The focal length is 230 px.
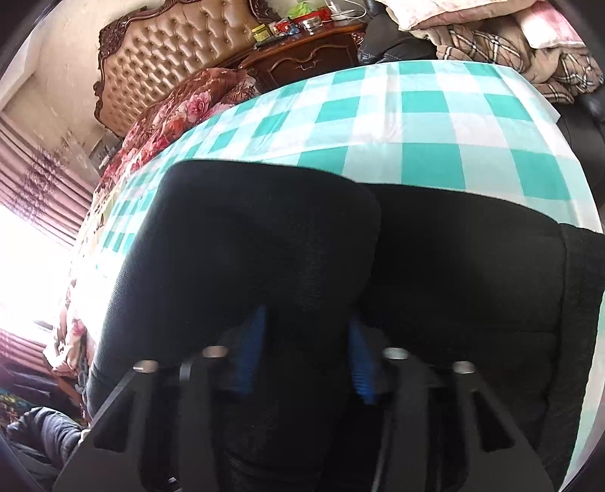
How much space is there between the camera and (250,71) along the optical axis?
2.661 feet

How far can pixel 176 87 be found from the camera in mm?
1144

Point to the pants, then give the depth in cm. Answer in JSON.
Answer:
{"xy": [272, 242], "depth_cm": 13.0}

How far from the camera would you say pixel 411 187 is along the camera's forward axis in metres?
0.148

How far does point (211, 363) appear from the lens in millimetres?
70

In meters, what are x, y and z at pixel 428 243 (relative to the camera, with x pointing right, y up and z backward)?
(0.078, 0.005, -0.130)

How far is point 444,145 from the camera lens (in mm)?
172

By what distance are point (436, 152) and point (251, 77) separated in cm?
118.8

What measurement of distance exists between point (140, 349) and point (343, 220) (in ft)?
0.494

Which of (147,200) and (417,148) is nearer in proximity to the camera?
(417,148)

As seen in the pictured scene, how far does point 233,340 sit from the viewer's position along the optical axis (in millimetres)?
87

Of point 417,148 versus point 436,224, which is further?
point 417,148

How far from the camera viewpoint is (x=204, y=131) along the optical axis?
1.532ft

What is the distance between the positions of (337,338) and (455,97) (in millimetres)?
295

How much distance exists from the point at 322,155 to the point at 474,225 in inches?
6.70

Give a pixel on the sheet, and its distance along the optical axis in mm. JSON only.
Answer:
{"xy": [416, 113], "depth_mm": 203}

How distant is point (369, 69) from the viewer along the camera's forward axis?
28.5 cm

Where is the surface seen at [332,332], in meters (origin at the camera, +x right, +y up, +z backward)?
(0.014, -0.041, -0.112)

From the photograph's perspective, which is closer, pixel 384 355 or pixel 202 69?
pixel 384 355
